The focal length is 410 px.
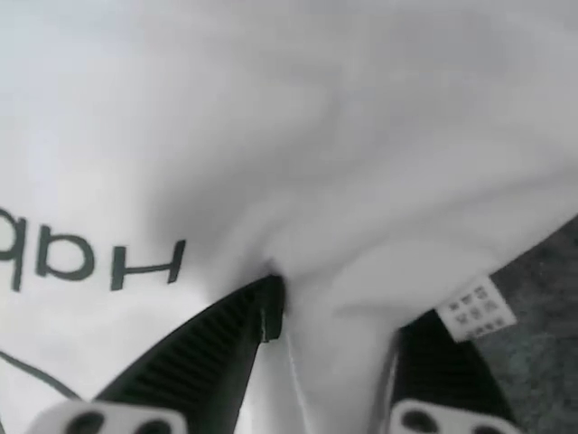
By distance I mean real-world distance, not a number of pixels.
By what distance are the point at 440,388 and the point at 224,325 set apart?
6.4 cm

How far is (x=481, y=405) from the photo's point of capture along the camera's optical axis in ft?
0.326

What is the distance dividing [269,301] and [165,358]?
0.041 meters

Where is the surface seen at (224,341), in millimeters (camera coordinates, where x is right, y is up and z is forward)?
(-22, -37, 121)

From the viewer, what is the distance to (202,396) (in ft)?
0.340

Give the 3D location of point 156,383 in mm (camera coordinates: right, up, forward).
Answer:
(-36, -42, 104)

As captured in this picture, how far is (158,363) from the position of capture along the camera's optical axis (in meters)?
0.109

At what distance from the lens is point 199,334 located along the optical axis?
0.121 metres

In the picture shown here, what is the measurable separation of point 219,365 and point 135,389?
2.2cm

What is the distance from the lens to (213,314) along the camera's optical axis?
129 millimetres

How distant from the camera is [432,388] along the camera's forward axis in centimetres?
10.3

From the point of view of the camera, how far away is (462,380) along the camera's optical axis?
106 millimetres

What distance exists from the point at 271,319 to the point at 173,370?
4.1 cm

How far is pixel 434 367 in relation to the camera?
109 mm

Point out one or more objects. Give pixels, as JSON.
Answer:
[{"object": "white shirt", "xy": [271, 136]}]
